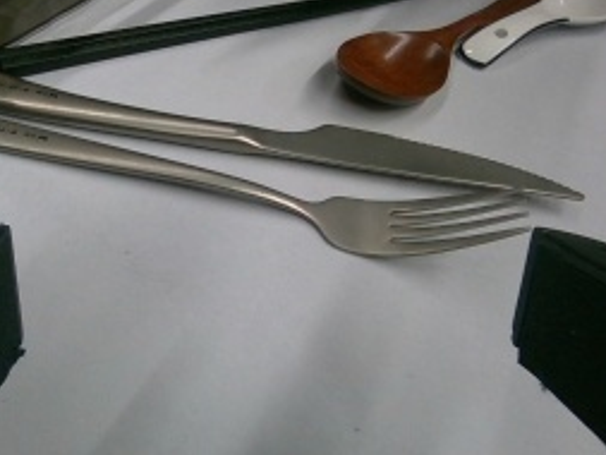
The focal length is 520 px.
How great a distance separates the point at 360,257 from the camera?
175 mm

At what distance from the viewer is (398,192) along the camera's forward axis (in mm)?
196

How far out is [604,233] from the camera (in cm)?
21.0

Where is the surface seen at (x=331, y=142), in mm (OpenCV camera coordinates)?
(10, -32, 196)

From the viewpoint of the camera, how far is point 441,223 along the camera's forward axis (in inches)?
7.51

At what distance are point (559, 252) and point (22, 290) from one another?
5.11 inches

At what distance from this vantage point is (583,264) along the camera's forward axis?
7.8cm

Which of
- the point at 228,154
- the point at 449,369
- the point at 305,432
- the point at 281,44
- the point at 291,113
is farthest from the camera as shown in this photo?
the point at 281,44

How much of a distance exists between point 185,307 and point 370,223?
6.9 cm

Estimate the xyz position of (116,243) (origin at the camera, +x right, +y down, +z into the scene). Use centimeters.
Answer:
(-5.8, 0.5, 15.4)

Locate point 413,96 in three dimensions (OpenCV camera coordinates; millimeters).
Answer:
(43, -52, 214)

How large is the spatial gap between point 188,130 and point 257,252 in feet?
0.174

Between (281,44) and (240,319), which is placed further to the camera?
(281,44)

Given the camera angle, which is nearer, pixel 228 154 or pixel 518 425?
pixel 518 425

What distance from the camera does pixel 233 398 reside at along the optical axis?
0.449ft

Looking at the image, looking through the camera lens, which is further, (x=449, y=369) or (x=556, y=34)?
(x=556, y=34)

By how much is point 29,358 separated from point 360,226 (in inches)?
4.30

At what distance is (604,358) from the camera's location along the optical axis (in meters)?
0.077

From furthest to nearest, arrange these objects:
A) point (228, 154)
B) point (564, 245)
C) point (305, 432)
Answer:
point (228, 154) → point (305, 432) → point (564, 245)

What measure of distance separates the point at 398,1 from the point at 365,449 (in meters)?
0.230

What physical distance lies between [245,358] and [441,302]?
0.218ft

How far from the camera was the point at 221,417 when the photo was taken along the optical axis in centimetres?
13.3

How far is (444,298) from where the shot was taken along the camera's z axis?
0.571 ft
